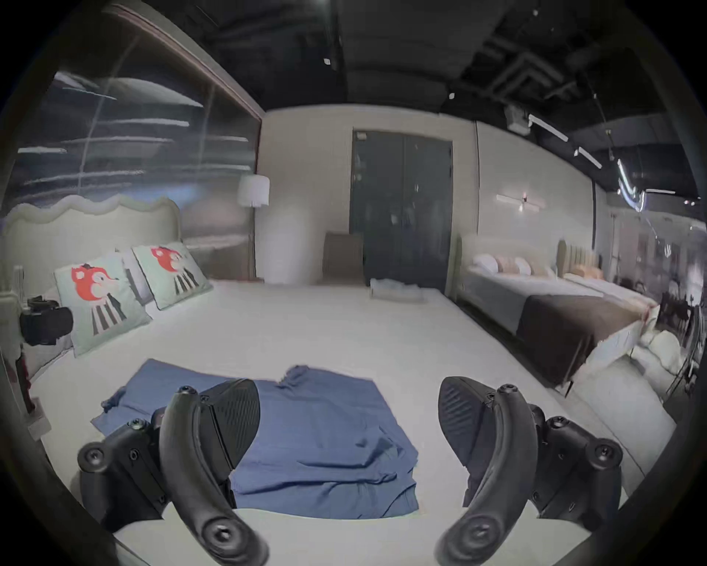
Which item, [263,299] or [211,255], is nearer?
[263,299]

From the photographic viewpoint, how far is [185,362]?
44.2 centimetres

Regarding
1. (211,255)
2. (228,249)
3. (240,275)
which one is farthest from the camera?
(240,275)

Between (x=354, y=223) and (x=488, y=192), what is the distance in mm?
2103

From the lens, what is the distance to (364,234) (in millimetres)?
2778

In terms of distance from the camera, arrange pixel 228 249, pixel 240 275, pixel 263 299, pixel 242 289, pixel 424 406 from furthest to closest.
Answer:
pixel 240 275, pixel 228 249, pixel 242 289, pixel 263 299, pixel 424 406

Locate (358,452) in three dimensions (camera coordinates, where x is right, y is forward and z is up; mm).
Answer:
(8, 273, -277)

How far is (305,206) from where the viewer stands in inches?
105.12

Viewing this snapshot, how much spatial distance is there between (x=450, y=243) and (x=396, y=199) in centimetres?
100.7

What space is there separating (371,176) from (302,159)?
99.4 centimetres

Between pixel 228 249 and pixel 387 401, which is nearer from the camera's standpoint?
pixel 387 401

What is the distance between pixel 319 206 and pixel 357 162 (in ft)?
2.626

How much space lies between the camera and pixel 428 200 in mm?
2650

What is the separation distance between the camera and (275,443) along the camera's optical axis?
273 millimetres

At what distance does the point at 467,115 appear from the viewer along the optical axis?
225.6cm

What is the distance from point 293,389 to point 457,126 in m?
3.675

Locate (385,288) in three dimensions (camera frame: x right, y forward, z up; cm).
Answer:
(17.0, 109.7, -2.4)

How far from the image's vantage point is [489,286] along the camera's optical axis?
196.7 centimetres

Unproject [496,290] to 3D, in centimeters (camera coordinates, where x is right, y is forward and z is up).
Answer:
(146.0, 181.9, -6.8)

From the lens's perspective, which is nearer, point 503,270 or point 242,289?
point 242,289

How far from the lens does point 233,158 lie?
6.503 feet

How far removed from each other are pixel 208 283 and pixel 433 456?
137.5 cm

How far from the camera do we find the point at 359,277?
1.950m
